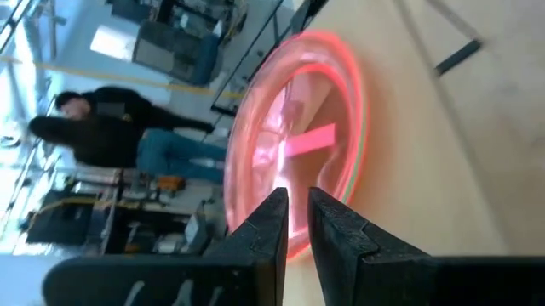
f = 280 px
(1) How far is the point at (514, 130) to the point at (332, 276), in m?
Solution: ~0.207 m.
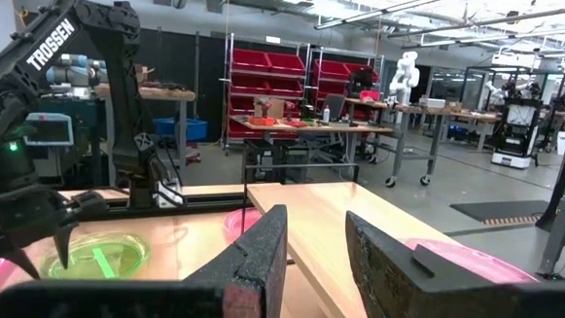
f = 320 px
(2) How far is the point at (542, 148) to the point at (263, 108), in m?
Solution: ~4.777 m.
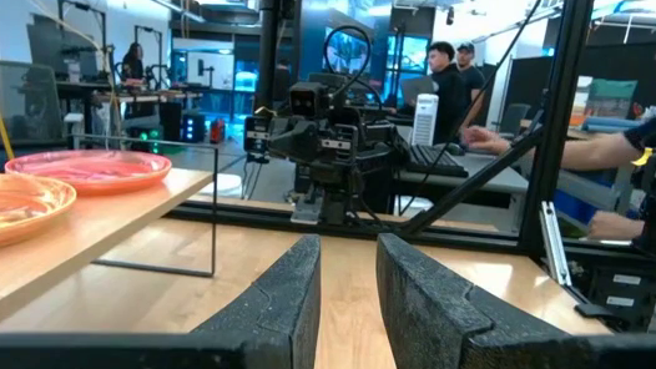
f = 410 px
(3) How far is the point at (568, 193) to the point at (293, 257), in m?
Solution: ~2.800 m.
